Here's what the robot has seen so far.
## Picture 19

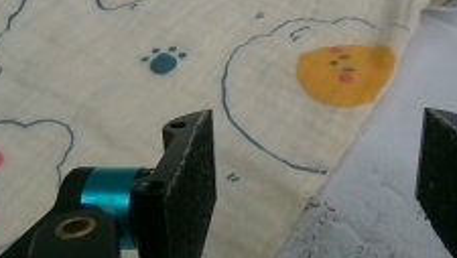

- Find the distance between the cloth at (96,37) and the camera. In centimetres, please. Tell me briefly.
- It's roughly 18.9 centimeters from the lens.
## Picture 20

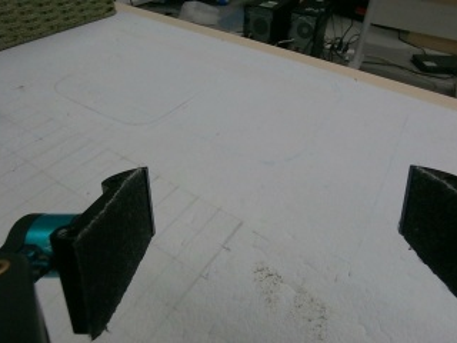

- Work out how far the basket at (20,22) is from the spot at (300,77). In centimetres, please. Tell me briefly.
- roughly 36.7 centimeters
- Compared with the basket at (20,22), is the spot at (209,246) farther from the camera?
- No.
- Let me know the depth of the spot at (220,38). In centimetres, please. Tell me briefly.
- I'd estimate 45.6 centimeters.
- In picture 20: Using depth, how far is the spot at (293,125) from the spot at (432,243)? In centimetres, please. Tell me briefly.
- roughly 22.8 centimeters
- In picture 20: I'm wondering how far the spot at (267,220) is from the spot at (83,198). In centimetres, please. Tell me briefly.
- Estimated: 13.4 centimeters.
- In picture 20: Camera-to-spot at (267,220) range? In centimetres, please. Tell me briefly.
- 21.7 centimeters or so.
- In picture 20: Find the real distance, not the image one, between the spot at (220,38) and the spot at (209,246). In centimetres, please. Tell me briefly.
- ~35.2 centimeters
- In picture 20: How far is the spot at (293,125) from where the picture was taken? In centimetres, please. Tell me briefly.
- It's roughly 30.1 centimeters from the lens.
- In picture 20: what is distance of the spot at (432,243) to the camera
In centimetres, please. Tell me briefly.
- Depth: 8.3 centimeters.
